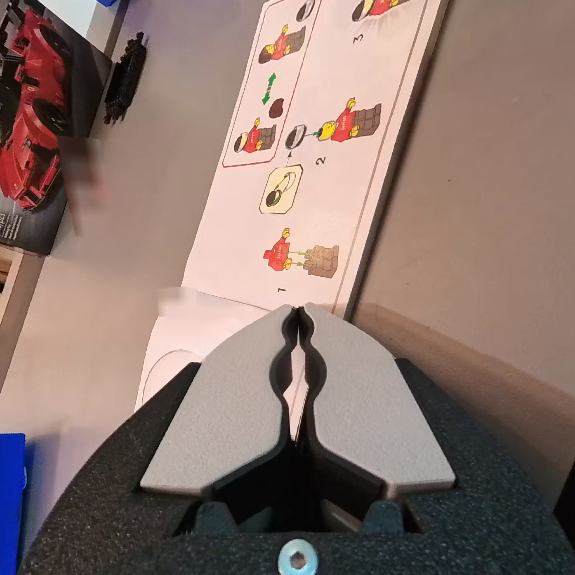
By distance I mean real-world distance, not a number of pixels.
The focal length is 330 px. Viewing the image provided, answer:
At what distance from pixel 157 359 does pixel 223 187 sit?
0.116 m

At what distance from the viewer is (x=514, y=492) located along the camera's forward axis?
0.056 metres

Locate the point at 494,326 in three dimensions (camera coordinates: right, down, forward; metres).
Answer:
(0.065, 0.013, 0.102)

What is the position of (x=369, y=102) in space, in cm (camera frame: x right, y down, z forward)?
(3.7, -8.1, 16.1)

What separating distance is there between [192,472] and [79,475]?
23 millimetres

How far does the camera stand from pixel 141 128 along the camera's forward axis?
0.346 m

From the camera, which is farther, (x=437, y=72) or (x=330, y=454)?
(x=437, y=72)

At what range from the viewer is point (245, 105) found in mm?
232

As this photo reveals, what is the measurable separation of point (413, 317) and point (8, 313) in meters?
0.630

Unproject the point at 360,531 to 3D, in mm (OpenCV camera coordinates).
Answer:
(12, 41, 51)

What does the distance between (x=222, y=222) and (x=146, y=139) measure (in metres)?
0.177

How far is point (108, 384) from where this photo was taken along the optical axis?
0.847ft

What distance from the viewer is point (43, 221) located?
0.446 m

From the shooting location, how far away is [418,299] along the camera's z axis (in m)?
0.120

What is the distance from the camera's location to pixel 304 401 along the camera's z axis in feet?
0.446

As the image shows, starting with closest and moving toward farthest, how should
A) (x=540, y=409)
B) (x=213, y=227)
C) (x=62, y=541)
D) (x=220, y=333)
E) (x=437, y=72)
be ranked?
1. (x=62, y=541)
2. (x=540, y=409)
3. (x=437, y=72)
4. (x=220, y=333)
5. (x=213, y=227)

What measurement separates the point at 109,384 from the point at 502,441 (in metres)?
0.264

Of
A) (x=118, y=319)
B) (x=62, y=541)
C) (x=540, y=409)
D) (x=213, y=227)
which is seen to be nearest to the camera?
(x=62, y=541)

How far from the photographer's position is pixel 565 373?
0.087 m

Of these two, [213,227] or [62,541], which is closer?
[62,541]

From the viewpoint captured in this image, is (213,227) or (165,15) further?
(165,15)

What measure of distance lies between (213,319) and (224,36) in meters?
0.225

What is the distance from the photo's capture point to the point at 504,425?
9.2cm
